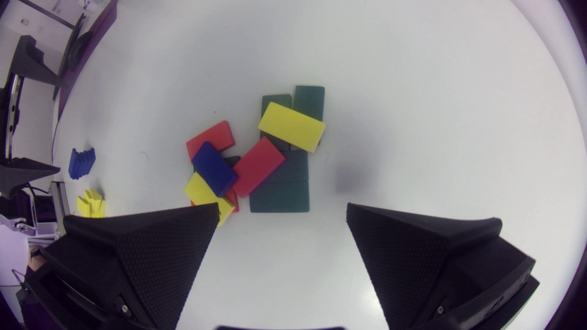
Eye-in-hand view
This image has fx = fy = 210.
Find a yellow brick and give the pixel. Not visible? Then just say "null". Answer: (291, 126)
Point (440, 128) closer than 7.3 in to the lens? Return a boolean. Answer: true
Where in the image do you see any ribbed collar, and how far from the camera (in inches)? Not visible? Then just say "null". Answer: null
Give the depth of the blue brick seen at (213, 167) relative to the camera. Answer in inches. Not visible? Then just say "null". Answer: About 5.7 in from the camera.
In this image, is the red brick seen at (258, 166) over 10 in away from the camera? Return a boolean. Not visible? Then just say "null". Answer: false
